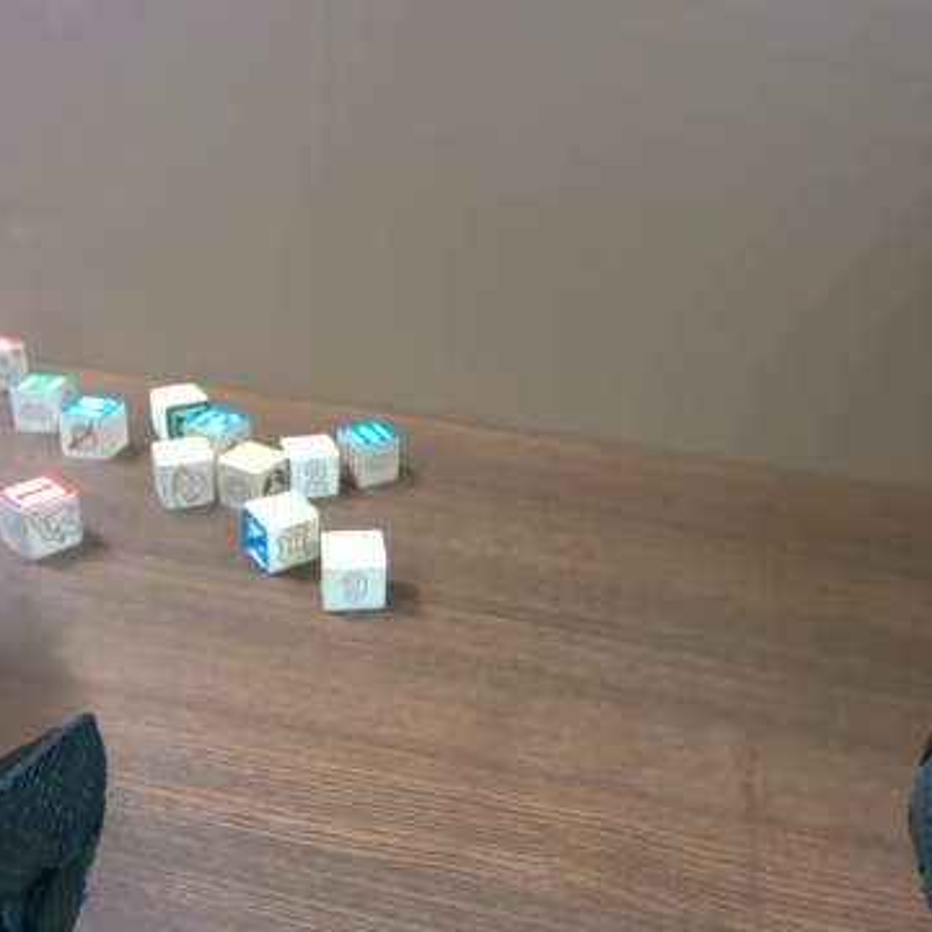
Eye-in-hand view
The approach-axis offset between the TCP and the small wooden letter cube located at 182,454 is 0.371 metres.
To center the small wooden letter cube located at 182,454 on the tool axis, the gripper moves 0.192 metres left and 0.125 metres down.
